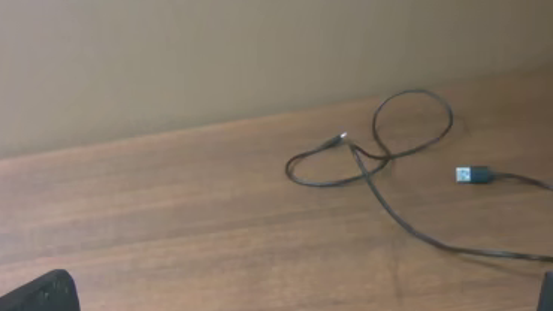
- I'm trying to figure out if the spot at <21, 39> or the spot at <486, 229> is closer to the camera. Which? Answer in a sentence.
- The spot at <486, 229> is nearer.
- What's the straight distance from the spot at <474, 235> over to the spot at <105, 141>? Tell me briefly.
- Just about 0.503 meters.
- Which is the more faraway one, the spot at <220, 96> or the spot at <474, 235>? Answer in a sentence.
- The spot at <220, 96> is deeper.
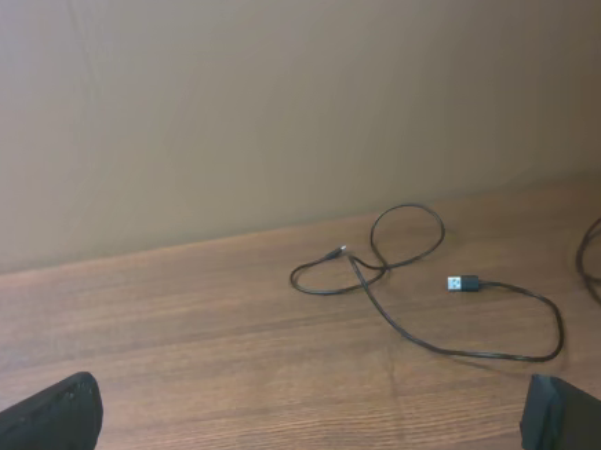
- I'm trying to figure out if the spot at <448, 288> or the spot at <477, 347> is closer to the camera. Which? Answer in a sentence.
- The spot at <477, 347> is nearer.
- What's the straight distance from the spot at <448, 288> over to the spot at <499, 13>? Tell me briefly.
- Just about 0.350 meters.
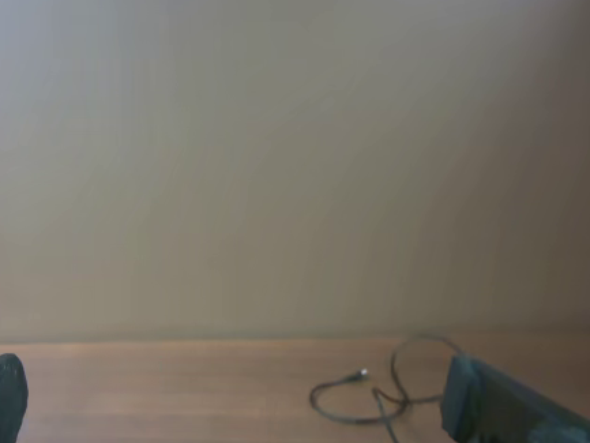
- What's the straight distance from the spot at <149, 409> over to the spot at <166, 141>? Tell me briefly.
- Just about 0.352 meters.
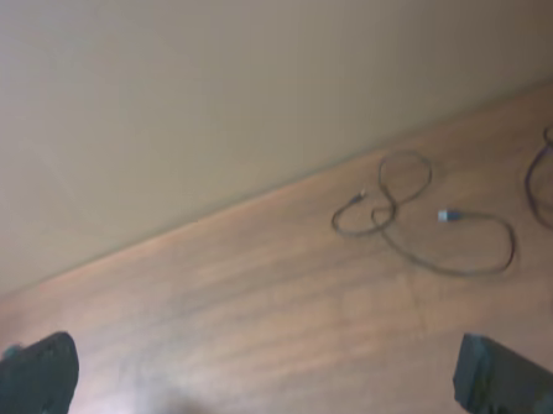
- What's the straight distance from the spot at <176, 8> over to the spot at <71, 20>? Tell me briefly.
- Just about 0.154 meters.
